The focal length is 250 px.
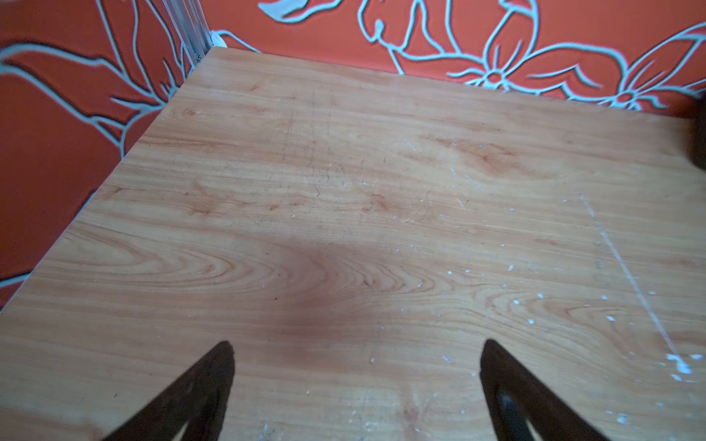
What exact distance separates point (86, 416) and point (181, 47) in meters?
0.439

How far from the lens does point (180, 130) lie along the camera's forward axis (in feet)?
0.994

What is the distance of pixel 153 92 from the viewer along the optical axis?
349 millimetres

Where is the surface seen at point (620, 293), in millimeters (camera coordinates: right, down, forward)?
(259, 75, 243)

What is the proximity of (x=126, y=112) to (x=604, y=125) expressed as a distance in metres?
0.686

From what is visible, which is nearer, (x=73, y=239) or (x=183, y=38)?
(x=73, y=239)

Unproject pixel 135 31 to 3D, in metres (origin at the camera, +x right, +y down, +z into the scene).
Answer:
(-0.284, -0.217, 0.316)

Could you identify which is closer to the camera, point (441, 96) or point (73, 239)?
point (73, 239)

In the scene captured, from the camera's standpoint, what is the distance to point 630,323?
0.229 metres

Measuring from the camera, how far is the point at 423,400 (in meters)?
0.186

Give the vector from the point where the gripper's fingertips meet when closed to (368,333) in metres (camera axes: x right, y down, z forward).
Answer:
(0.010, 0.044, 0.111)

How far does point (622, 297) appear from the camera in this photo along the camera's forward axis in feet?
0.793

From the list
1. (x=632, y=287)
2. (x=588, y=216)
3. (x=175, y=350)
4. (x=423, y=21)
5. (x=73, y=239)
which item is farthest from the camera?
(x=423, y=21)

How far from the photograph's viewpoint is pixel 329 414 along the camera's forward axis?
17.7cm

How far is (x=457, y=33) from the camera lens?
1.267 ft

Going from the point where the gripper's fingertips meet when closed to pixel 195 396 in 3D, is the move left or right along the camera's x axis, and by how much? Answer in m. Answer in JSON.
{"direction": "left", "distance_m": 0.049}

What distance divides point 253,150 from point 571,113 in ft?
1.590

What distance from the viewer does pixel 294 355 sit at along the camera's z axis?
0.635 feet

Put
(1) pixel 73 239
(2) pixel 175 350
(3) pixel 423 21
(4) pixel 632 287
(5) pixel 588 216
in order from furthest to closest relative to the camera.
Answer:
(3) pixel 423 21 > (5) pixel 588 216 > (4) pixel 632 287 > (1) pixel 73 239 > (2) pixel 175 350

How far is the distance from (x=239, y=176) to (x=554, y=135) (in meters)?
0.434

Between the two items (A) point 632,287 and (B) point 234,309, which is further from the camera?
(A) point 632,287

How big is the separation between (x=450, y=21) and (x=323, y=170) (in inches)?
11.83

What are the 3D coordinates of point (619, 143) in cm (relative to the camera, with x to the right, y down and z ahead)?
(38.8, -9.5, 36.6)

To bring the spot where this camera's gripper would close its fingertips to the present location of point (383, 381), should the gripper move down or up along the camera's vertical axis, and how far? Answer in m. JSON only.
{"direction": "down", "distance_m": 0.071}

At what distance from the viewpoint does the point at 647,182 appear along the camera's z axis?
0.328 metres

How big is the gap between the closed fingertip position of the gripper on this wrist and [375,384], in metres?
0.119

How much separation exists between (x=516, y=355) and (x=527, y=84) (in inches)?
16.85
